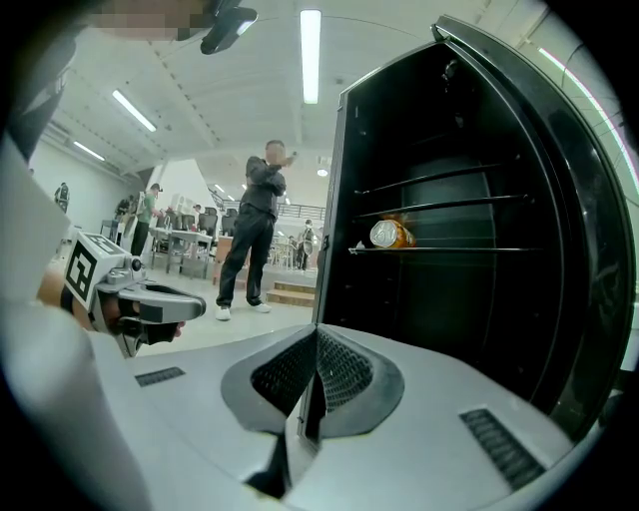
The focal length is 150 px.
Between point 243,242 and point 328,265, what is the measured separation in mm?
1050

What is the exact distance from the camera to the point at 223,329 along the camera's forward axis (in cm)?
81.1

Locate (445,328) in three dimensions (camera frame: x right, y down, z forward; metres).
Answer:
(0.349, 0.212, 0.318)

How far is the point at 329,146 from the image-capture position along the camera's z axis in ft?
8.092

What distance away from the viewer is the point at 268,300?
1.683 meters

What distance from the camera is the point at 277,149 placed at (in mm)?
1337

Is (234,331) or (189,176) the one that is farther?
(189,176)

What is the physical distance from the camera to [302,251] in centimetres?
440.7

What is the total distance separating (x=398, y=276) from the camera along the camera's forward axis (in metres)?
0.444

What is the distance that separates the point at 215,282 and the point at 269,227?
1557 millimetres

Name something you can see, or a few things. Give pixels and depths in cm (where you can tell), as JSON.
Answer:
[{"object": "fridge", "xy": [480, 329]}, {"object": "orange bottle", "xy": [390, 234], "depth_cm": 25.3}, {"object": "wire shelf", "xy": [448, 250]}]

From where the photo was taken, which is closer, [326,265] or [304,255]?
[326,265]

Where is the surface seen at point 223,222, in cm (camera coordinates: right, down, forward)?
(-199.2, -62.6, 279.4)

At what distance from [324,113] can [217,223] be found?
2992 millimetres

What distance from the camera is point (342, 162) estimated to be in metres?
0.305

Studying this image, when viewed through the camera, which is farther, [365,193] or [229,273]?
[229,273]

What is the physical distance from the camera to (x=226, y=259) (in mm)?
1096

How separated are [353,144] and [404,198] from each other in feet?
0.872
